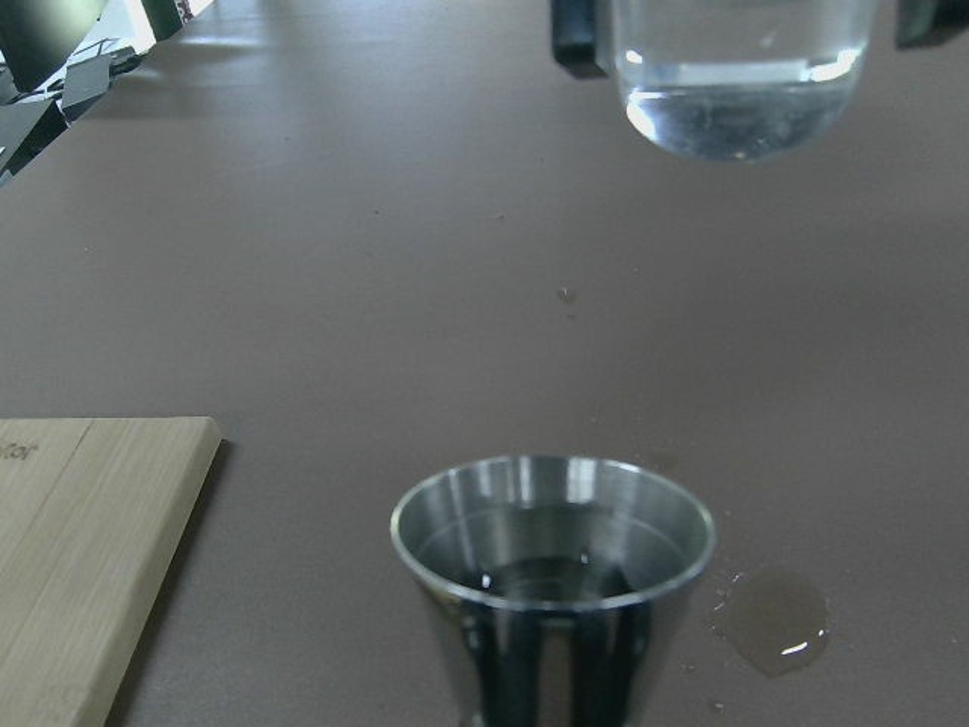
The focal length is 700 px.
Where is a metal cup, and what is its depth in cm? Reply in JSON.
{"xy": [553, 564], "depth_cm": 12.5}
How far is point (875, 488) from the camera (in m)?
0.318
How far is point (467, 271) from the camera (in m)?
0.466
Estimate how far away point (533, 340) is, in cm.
41.0
